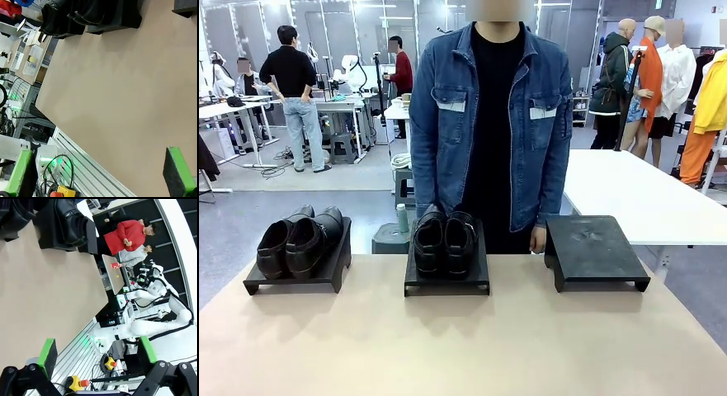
Prompt: How much farther away does the spot at (72,46) sit than the spot at (156,134) (centimetres)? Return JSON.
Response: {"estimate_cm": 56.7}

Prompt: What's the distance between the spot at (47,52) and the spot at (12,100) (centimetres)? Return JSON.
Response: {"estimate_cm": 77.2}

Prompt: What distance is the spot at (12,100) from the camera at (centimetres)? Return JSON.
Response: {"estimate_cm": 219.7}

Prompt: Is the camera closer to the spot at (24,122) than to the spot at (60,149)? Return JSON.
Response: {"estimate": false}

